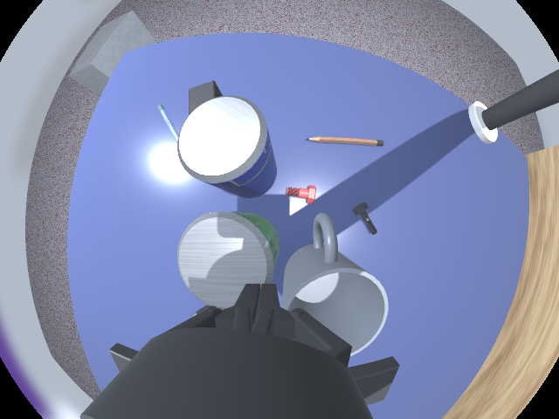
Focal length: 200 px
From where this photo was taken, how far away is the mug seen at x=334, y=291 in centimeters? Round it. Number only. 23
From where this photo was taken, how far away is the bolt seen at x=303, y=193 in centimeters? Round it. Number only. 22
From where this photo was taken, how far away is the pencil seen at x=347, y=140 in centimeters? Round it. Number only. 23
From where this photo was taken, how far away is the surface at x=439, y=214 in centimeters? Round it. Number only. 23
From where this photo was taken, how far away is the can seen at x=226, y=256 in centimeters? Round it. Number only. 13
